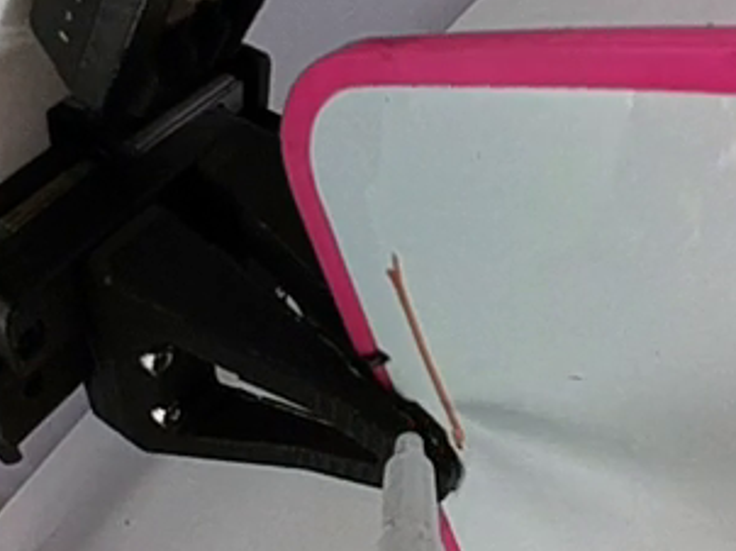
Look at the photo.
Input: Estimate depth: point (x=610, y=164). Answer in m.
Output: It's roughly 0.091 meters from the lens.
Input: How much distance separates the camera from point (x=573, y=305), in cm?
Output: Somewhere near 10.9 centimeters.
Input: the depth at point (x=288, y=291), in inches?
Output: Maybe 6.6 inches.
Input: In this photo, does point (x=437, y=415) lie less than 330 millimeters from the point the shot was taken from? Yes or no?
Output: yes
